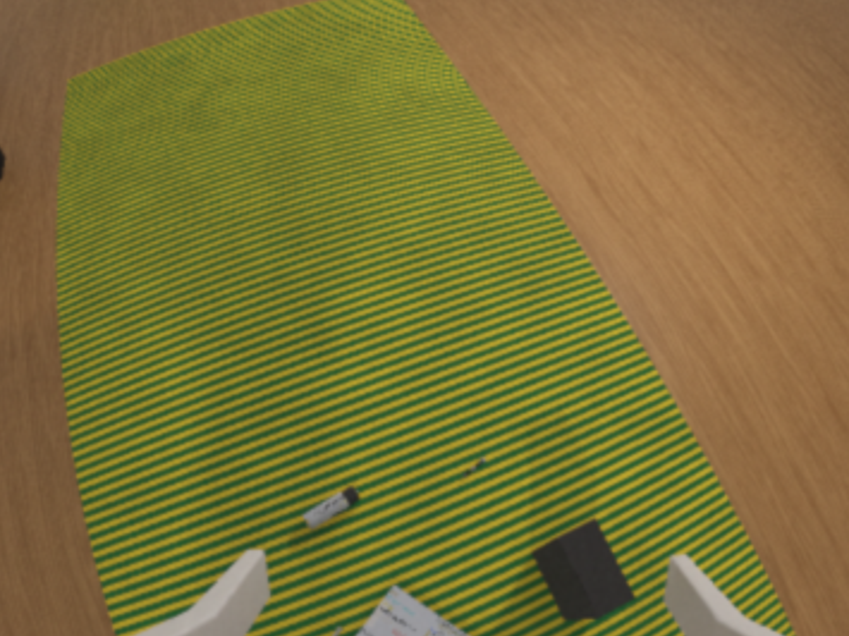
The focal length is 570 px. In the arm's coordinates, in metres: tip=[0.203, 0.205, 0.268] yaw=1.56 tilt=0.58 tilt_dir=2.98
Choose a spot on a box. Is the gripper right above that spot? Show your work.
Box: at (582, 572)
Where the gripper would land: (424, 609)
Gap right in the image: about 0.107 m
Gap up in the image: about 0.024 m
Image right, in the arm's axes = (cos(yaw), sin(yaw)) = (cos(1.56), sin(1.56)) = (0.011, 1.000)
Image up, in the arm's axes = (-sin(yaw), cos(yaw)) = (-1.000, 0.011)
Move = gap right * image right + gap up * image up = 0.107 * (0.011, 1.000) + 0.024 * (-1.000, 0.011) = (-0.023, 0.107) m
Goal = tip + move = (0.203, 0.205) + (-0.023, 0.107) = (0.180, 0.312) m
Length of the move = sqrt((-0.023)^2 + 0.107^2) = 0.109 m
Lined up (within 0.02 m)? 0.109 >= 0.02, so no
